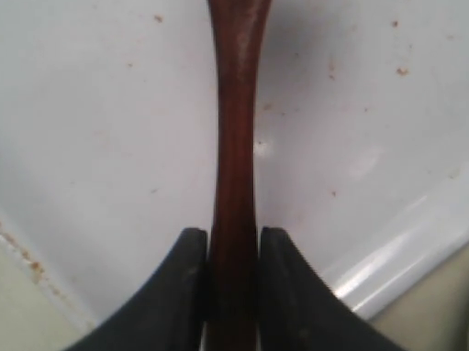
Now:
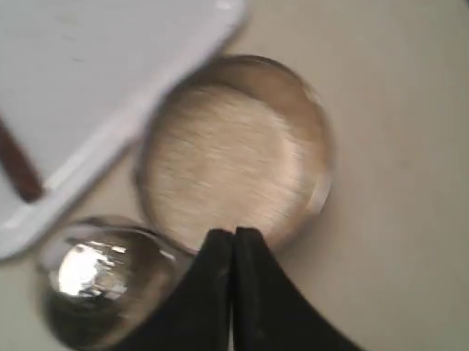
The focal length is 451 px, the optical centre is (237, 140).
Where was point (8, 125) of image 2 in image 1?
[259, 171]
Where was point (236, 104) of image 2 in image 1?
out of view
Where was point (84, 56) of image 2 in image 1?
[428, 67]
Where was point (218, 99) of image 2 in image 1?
out of view
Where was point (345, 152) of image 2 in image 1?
out of view
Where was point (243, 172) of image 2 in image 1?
out of view
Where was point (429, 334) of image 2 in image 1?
out of view
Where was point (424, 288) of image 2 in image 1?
out of view
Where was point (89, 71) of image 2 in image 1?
[426, 98]
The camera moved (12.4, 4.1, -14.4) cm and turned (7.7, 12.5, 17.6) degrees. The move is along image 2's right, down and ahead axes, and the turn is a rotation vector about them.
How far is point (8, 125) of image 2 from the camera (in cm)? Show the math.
Match in image 1: (259, 171)
Lens distortion: small
With the camera's turn undone = (259, 171) rotated by (-7.7, -12.5, -17.6) degrees = (179, 240)
Shift in x = 179 − 8 = 171 px
Pixels from centre = 179 − 237 = -58 px
Depth = (focal length × move right − pixels from centre × move ahead) ÷ shift = (451 × 12.4 − (-58) × (-14.4)) ÷ 171 = (5592.4 − 835.2) ÷ 171 = 4757.2 ÷ 171 = 27.8 cm
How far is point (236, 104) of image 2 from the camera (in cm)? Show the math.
Match in image 1: out of view, so can't triangulate
Estimated depth ≈ 31.7 cm
